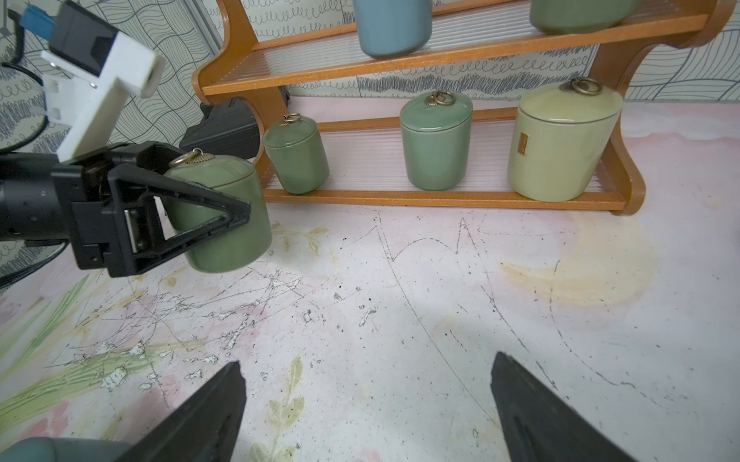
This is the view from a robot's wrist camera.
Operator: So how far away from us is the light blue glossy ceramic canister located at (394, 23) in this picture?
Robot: 23.1 cm
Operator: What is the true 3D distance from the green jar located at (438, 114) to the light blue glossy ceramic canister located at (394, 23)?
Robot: 8.8 cm
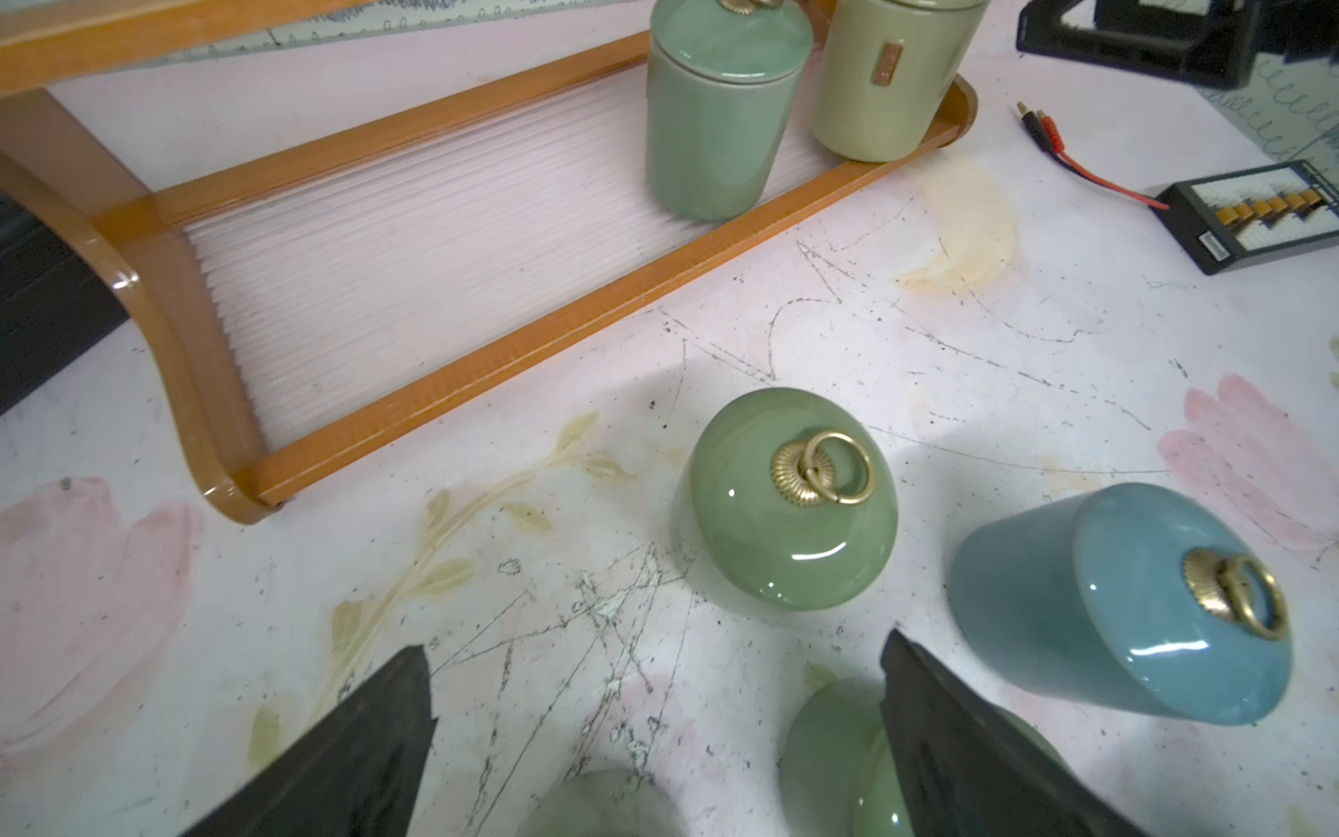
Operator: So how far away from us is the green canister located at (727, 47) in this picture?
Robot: 21.3 cm
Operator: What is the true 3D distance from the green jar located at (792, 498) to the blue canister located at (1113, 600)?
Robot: 11.5 cm
